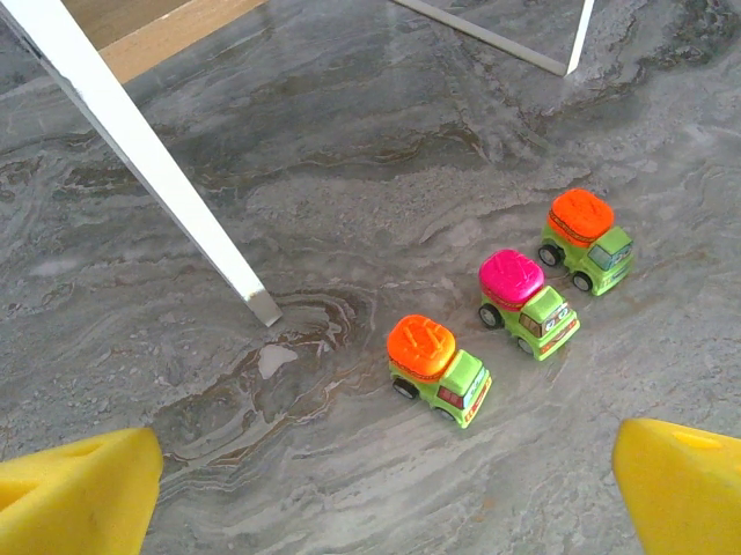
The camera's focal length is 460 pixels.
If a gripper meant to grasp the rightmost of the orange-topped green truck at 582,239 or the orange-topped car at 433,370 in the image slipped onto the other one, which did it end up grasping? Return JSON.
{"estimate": "the orange-topped car"}

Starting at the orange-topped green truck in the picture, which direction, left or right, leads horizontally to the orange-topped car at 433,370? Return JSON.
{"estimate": "left"}

